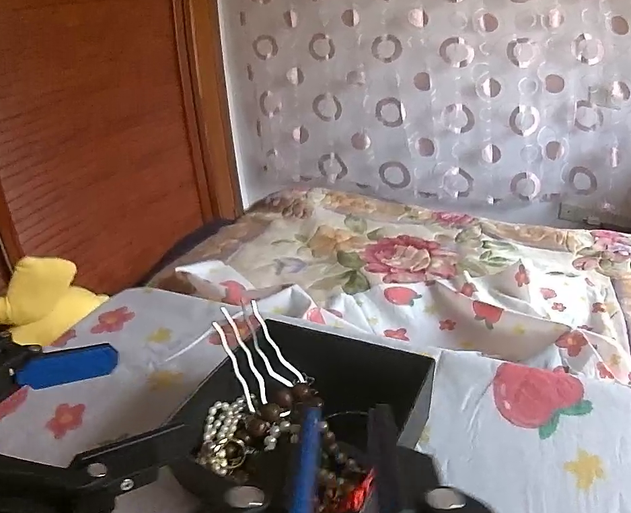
the spot at pixel [319, 386] distance to camera (millimetres): 284
the spot at pixel [221, 82] → the spot at pixel [602, 101] length (millimetres): 1869
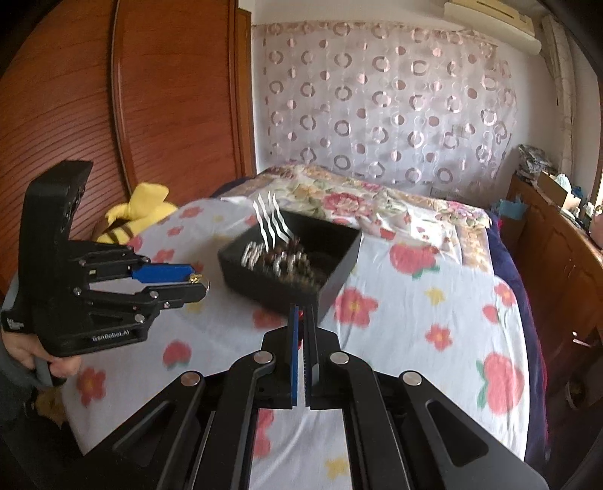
the spot at pixel [169, 129] distance to camera (millimetres): 772
the spot at pixel [430, 177] → the spot at pixel [419, 377] length (millimetres): 2037
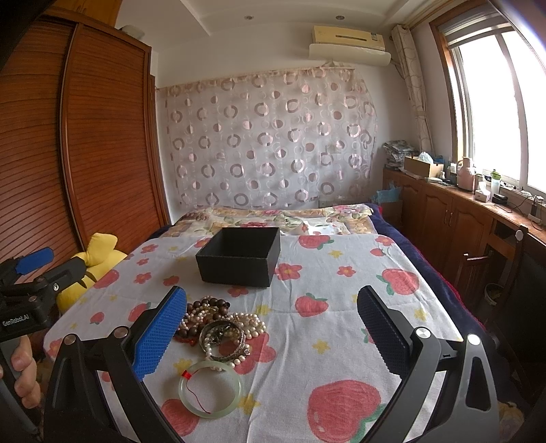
the spot at pixel [292, 169] distance to camera (millimetres): 2068
the spot at pixel [146, 291] → the spot at pixel [271, 386] length (millimetres): 286
